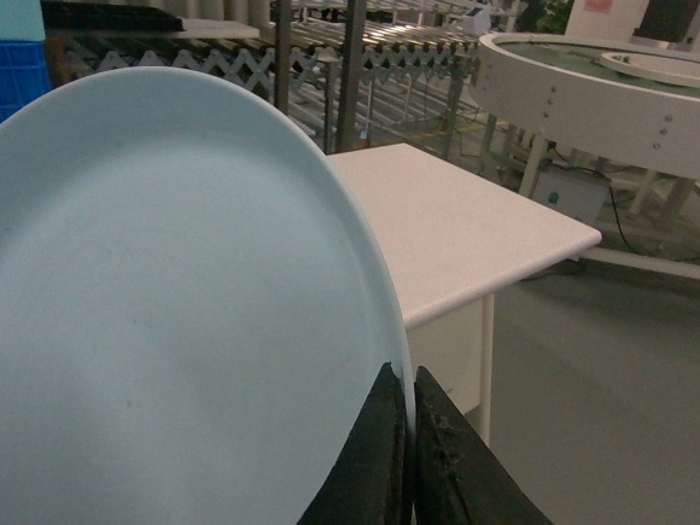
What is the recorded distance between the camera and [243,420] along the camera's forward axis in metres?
0.122

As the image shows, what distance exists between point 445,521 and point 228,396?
7.1 centimetres

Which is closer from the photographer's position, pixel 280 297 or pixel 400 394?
pixel 400 394

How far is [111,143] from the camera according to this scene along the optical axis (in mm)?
144

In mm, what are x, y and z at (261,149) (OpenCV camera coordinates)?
(-23, -30, 127)

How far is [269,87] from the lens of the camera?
181.9 centimetres

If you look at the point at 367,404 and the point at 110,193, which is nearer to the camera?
the point at 367,404

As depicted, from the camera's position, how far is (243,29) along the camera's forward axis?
1979 millimetres

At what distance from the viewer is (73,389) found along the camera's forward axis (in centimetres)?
14.1

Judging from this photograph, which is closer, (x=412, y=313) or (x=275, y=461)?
(x=275, y=461)

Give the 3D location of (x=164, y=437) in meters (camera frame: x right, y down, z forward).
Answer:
(-0.050, 0.047, 0.129)

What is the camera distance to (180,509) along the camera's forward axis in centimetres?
12.2

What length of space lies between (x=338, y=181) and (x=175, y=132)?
0.201 feet

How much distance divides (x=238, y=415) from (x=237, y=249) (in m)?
0.043

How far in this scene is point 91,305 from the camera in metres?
0.145

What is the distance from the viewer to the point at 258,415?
0.120 metres

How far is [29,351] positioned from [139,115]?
0.079 metres
